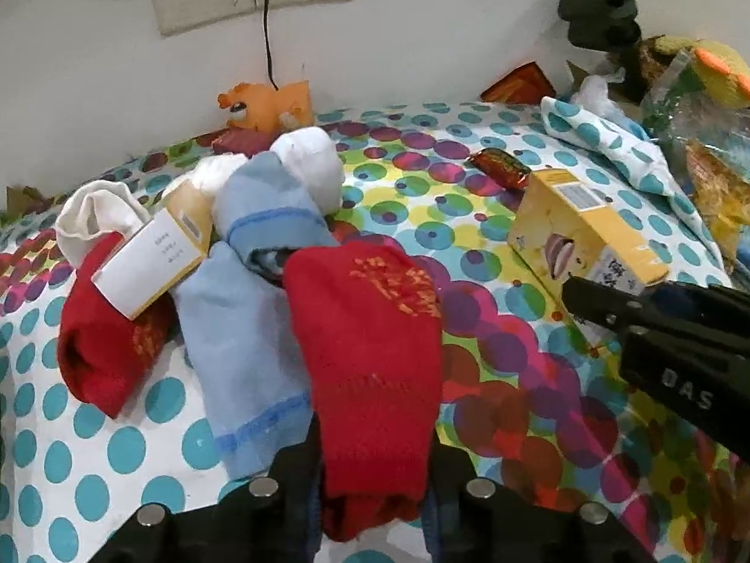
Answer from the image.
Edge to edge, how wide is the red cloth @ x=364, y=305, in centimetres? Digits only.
4
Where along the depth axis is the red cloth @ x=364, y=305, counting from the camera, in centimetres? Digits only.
12
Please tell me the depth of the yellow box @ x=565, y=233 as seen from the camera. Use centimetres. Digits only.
17
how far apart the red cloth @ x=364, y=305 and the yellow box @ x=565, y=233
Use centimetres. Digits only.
11
